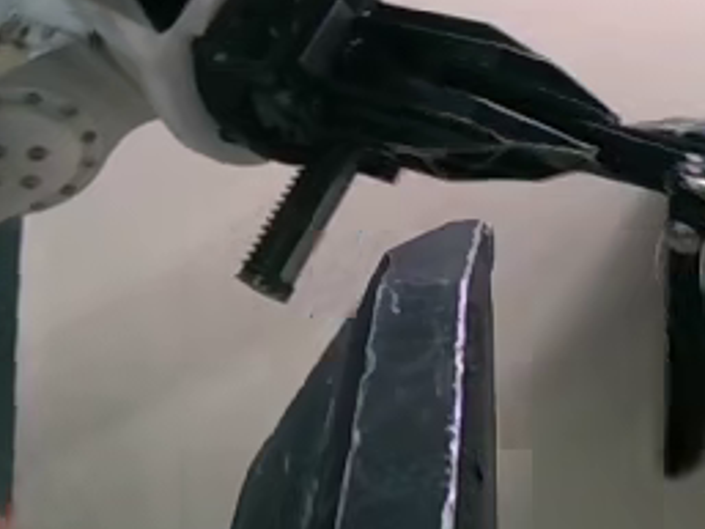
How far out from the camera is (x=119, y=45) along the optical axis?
274mm

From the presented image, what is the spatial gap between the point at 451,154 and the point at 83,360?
0.720 feet

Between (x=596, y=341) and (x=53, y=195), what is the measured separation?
6.63 inches

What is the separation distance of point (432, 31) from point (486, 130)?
1.15 inches

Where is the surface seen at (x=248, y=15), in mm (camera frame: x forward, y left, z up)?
(257, 24, 59)

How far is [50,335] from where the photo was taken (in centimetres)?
44.0

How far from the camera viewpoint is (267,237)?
0.265 meters

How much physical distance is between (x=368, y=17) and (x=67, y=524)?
0.658 ft

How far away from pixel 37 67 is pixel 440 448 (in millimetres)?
264

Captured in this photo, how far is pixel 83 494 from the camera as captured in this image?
37.2 centimetres

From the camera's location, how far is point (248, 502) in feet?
0.230

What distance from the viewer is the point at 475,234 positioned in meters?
0.089

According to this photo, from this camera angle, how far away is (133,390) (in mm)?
394

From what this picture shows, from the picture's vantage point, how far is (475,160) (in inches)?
9.64

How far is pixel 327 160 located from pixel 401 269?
0.601 feet

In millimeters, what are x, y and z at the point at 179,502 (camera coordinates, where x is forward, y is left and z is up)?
(347, 50, -71)

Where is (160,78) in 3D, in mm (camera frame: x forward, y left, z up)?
(268, 46, 46)

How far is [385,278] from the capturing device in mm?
83
